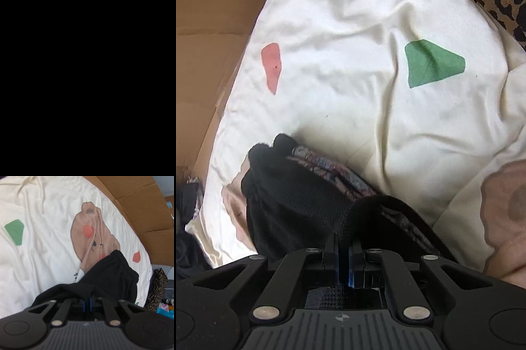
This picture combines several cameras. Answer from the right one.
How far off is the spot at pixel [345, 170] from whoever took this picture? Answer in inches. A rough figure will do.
10 inches
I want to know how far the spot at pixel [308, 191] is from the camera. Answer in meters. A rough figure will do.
0.24 meters
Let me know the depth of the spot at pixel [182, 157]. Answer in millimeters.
661 millimeters
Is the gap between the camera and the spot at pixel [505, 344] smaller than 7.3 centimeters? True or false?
true
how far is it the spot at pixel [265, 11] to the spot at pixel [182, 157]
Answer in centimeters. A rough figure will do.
55 centimeters
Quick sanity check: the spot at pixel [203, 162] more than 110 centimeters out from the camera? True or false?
false
